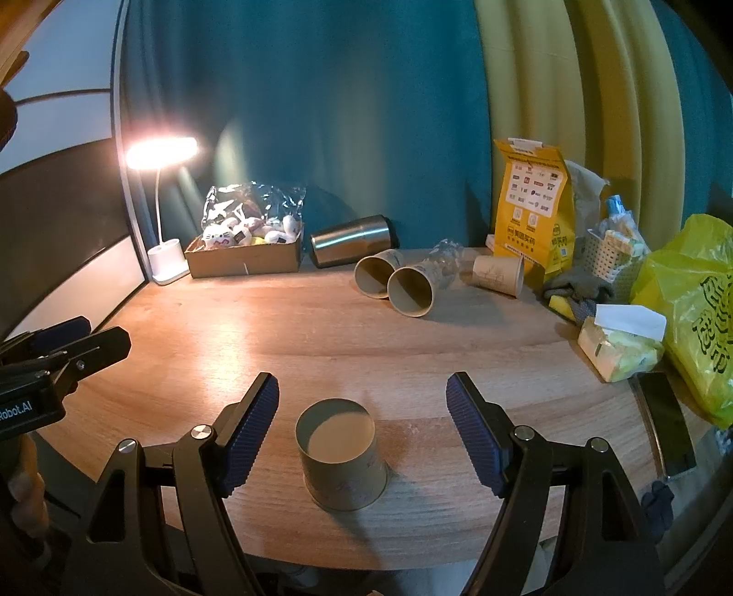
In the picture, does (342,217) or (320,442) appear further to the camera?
(342,217)

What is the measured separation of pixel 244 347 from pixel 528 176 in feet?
1.792

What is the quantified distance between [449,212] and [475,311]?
0.285m

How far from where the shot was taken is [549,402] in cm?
25.7

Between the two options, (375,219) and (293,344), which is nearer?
(293,344)

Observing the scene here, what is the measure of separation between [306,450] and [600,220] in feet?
1.973

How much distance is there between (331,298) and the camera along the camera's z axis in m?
0.469

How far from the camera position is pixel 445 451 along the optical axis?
0.229 m

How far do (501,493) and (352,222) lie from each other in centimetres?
55.4

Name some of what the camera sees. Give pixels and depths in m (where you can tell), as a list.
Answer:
- lit desk lamp (161, 151): 0.406 m
- yellow bag (534, 206): 0.408 m
- tan paper cup (341, 454): 0.157 m
- wooden table (321, 330): 0.396 m
- phone (664, 422)
- steel tumbler (351, 241): 0.546 m

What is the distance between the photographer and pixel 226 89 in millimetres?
423

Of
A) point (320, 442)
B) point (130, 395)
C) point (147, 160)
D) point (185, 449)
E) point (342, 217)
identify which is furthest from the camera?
point (342, 217)

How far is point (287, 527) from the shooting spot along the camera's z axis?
170 mm

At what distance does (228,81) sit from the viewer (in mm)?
413

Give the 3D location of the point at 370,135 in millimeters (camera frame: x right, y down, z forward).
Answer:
(14, -344, 514)

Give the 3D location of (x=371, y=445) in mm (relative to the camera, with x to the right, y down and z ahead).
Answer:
(5, 91, 162)

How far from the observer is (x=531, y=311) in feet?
1.323

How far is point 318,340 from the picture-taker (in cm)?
37.7
